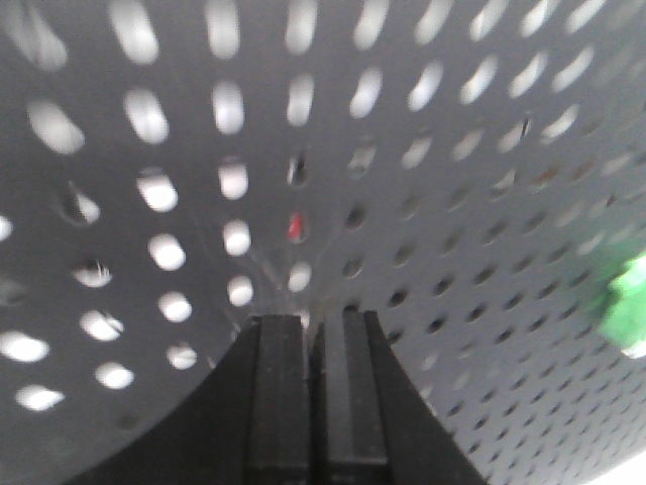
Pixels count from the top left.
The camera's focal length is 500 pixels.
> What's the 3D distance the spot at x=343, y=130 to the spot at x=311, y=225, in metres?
0.025 metres
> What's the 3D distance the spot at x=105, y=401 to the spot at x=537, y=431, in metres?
0.191 metres
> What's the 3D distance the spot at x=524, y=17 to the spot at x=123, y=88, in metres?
0.092 metres
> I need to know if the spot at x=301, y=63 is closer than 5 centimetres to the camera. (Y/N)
N
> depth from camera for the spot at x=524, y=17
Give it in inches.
4.7 inches
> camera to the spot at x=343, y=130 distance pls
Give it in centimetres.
11.2 centimetres
